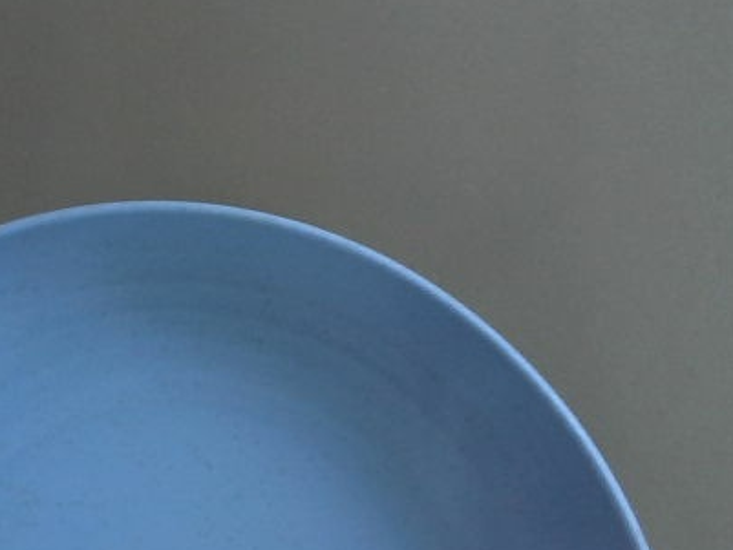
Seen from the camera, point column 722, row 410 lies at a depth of 0.216 m.
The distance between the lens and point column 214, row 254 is 0.198 m.
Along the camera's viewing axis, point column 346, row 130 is 0.229 m out.
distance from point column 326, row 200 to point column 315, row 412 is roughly 0.056 m
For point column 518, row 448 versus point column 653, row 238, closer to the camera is point column 518, row 448.
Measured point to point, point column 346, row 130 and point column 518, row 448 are 0.095 m apart.
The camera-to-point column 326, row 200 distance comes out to 0.225 m.
